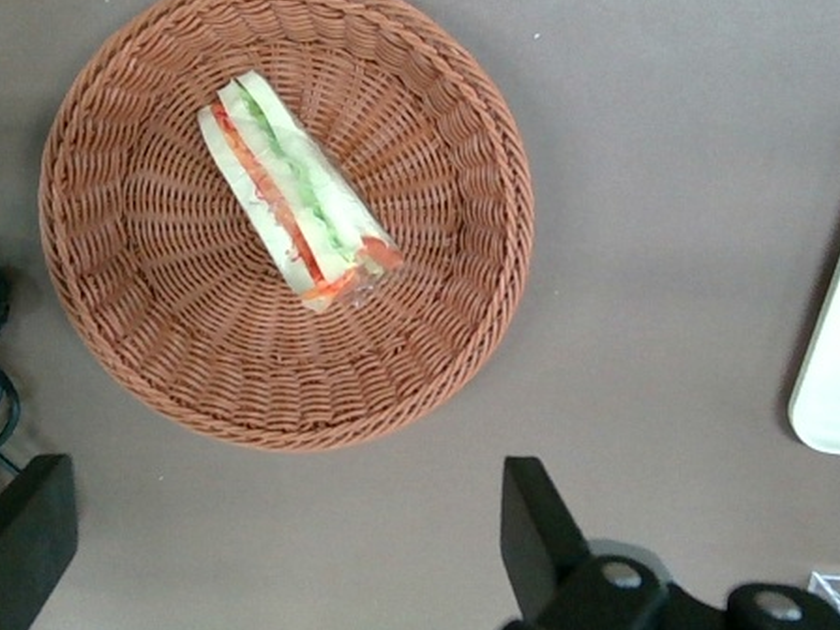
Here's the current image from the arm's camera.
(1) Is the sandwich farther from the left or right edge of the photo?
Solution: right
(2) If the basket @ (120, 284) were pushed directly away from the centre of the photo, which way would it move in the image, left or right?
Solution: left
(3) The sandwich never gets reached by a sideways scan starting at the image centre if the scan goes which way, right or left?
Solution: right
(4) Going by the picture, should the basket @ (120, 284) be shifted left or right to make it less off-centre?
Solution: right
